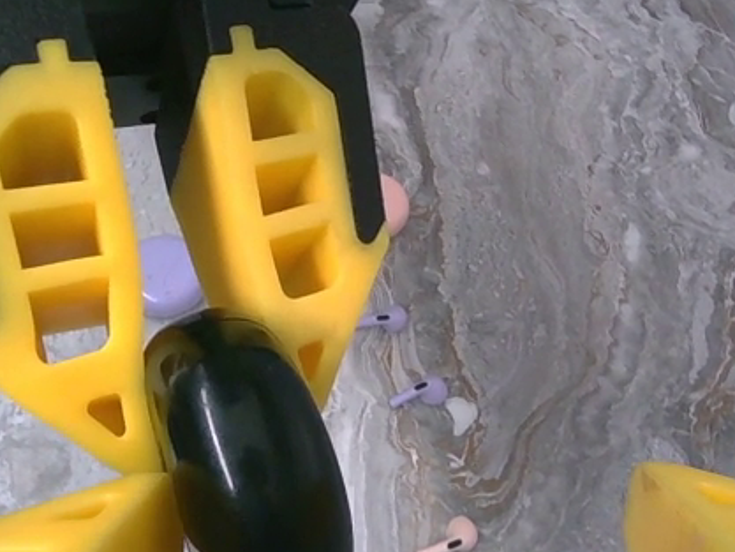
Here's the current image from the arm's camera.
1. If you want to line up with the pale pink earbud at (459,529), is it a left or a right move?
Right, that's it.
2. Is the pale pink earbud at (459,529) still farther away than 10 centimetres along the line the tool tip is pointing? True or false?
True.
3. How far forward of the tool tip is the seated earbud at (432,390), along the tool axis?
Still 24.0 centimetres.
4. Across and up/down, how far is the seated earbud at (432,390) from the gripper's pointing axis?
The gripper should go 2.0 centimetres right and 16.6 centimetres down.
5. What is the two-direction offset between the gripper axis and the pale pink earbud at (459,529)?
It's 3.1 centimetres right and 20.6 centimetres down.
